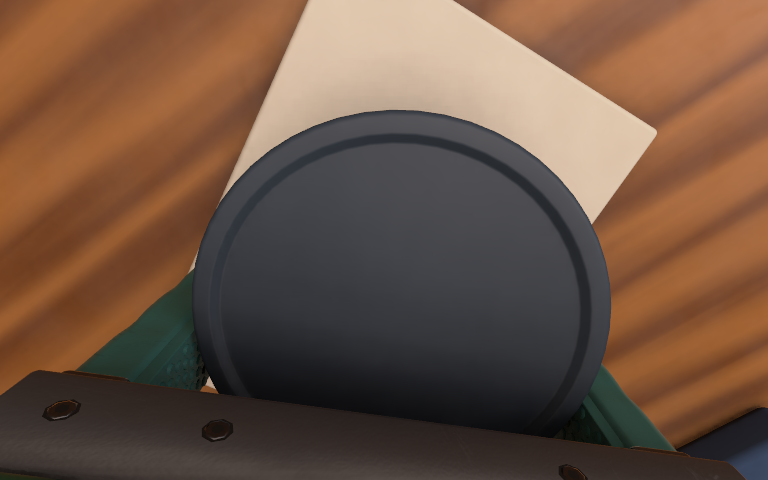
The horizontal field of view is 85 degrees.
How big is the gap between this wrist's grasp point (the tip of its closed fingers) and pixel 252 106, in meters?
0.108

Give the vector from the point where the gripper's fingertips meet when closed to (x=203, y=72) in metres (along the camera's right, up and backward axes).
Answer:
(-0.090, 0.099, -0.006)

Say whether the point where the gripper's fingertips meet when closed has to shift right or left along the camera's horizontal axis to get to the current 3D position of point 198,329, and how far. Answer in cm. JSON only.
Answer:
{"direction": "left", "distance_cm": 4.6}

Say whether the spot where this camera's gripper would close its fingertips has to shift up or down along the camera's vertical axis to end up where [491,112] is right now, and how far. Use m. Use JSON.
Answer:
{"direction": "up", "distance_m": 0.077}

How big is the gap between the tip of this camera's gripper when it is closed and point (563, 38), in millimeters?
146

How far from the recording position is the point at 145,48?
210 millimetres

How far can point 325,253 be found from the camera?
10.2 cm

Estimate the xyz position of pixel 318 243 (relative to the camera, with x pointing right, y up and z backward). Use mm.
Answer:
(-16, -1, -101)

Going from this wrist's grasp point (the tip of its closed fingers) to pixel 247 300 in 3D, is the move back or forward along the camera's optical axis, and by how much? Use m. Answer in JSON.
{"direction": "back", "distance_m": 0.102}

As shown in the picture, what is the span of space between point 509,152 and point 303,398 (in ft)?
0.269

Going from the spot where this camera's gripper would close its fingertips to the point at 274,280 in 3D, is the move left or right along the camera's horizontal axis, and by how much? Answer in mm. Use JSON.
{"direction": "left", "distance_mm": 26}

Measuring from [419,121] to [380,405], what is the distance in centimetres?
7.4

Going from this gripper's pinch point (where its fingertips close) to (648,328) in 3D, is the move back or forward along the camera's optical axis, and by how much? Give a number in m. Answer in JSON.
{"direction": "forward", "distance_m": 0.050}

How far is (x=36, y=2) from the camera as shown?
20.4 centimetres

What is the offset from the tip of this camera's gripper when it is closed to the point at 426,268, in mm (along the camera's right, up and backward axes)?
(12, 7, 107)

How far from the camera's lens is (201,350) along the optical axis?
109 mm

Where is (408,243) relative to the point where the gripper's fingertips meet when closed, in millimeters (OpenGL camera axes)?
(7, 13, 108)

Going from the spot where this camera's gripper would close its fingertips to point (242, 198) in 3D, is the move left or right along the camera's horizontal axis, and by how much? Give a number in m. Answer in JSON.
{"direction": "left", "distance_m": 0.031}

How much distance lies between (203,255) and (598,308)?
0.314 feet

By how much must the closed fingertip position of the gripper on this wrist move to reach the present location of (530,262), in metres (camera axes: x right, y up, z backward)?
(0.036, 0.009, 0.109)
